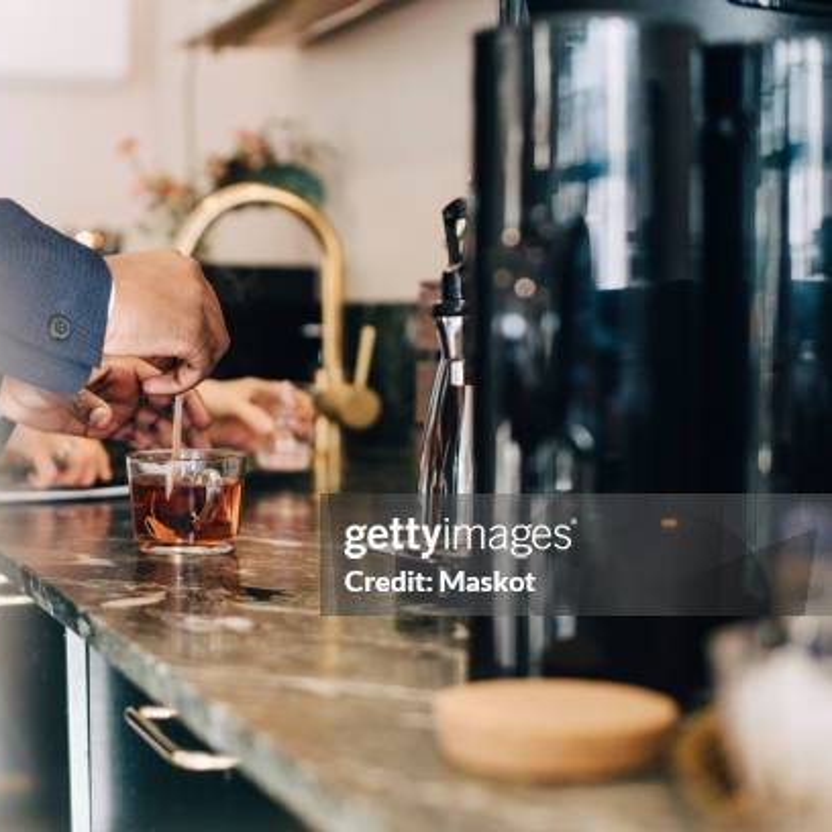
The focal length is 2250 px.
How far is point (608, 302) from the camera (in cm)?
119.2
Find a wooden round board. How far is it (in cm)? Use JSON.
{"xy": [551, 729], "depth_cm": 109.6}
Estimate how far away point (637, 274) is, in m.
1.20
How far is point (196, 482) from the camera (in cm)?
165.5
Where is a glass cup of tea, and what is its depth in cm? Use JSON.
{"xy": [186, 500], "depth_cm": 166.0}
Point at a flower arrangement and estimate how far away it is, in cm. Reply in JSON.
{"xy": [227, 170], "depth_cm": 316.2}
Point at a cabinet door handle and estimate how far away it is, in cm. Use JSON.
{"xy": [168, 745], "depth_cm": 147.5}
